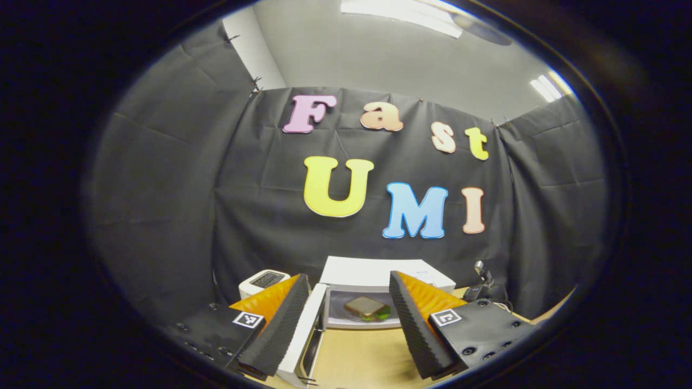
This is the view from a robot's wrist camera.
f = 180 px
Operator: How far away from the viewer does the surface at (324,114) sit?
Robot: 0.937 metres
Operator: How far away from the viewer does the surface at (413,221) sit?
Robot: 0.856 metres
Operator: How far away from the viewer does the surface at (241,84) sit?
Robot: 0.724 metres
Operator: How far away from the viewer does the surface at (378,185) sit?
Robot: 0.882 metres
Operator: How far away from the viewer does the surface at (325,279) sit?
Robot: 0.462 metres
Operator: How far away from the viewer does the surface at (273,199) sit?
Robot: 0.809 metres
